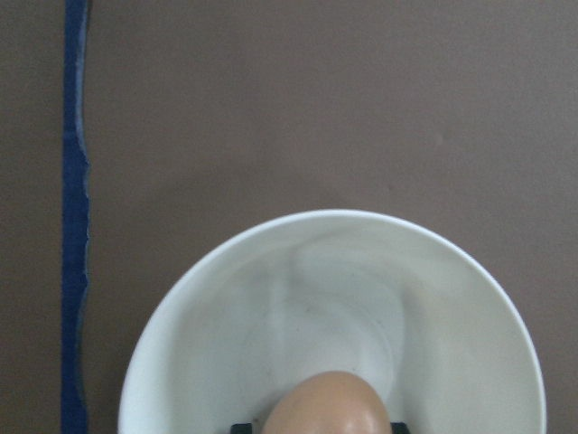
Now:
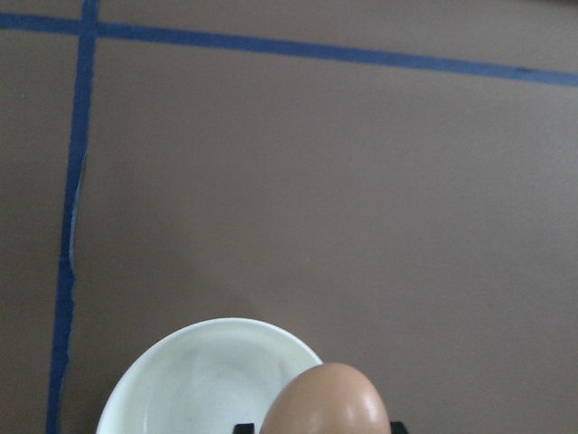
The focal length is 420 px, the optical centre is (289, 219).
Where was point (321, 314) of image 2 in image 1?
[461, 219]
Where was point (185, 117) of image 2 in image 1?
out of view
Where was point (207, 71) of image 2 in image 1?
out of view
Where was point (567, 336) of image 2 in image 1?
out of view
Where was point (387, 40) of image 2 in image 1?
out of view
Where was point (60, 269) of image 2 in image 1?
[67, 154]
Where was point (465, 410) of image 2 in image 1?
out of view
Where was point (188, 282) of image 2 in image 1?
[256, 172]
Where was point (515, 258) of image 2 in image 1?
out of view
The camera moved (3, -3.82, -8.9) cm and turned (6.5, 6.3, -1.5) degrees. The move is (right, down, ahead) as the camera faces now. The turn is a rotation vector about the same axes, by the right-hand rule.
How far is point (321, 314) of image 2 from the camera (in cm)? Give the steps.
Match in image 1: (461, 219)
Lens distortion: small
Without the rotation = (461, 219) rotated by (-6.5, -6.3, 1.5) degrees = (409, 270)
Disparity in x = 409 - 321 = 88 px
Pixels from centre = 409 - 289 = 120 px
Depth = (focal length * move right - pixels from centre * move ahead) / disparity = (420 * 3 - 120 * (-8.9)) / 88 = (1260 - (-1068)) / 88 = 2328 / 88 = 26.5 cm
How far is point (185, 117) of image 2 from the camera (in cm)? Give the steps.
Match in image 1: out of view, so can't triangulate
Estimated depth: about 26.1 cm
